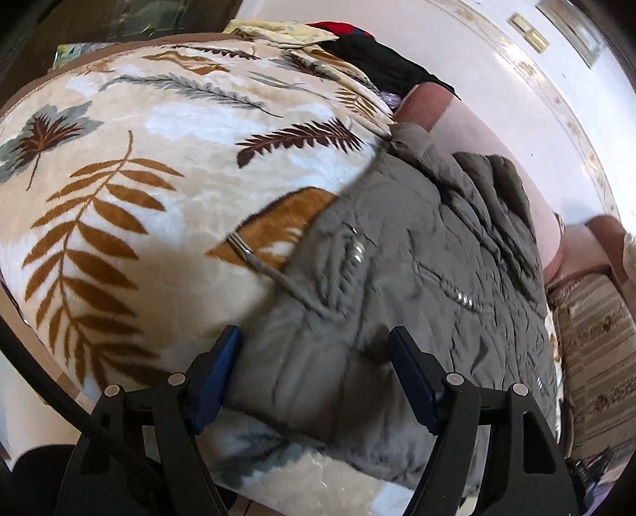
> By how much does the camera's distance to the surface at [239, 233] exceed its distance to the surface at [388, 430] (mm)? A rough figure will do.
48 mm.
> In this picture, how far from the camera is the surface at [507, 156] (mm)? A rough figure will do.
524 mm.
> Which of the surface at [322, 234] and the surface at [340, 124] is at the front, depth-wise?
The surface at [322, 234].
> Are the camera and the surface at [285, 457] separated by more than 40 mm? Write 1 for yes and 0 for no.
1
